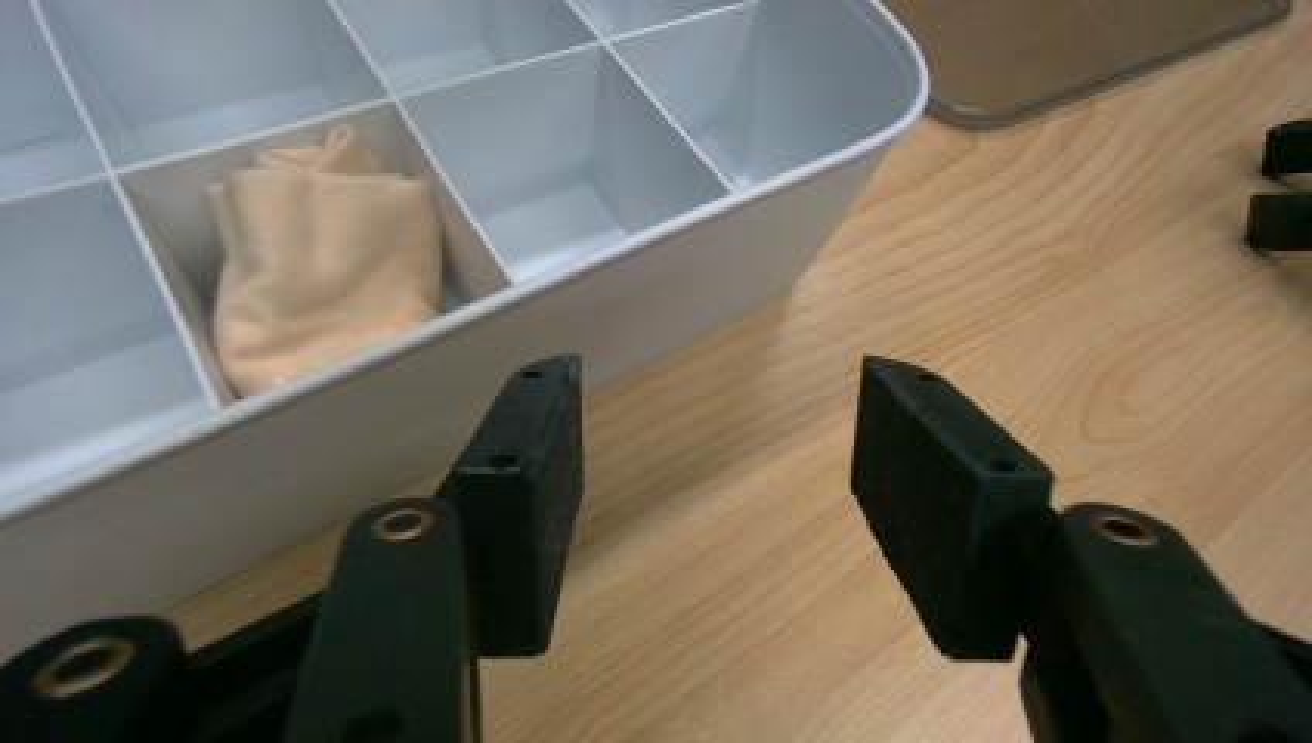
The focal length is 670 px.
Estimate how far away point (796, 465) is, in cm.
20.1
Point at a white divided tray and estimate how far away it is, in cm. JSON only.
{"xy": [697, 264], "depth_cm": 15.6}
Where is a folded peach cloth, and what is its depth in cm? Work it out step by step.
Location: (317, 258)
Edges: (216, 290), (435, 202)
Apparent size = sqrt((435 - 216)**2 + (290 - 202)**2) = 236 px
Physical size ~ 5.3 cm
Distance from the camera = focal length * physical size / apparent size = 670 * 5.3 / 236 = 15.0 cm
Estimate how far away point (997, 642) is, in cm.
7.4
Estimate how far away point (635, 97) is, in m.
0.186
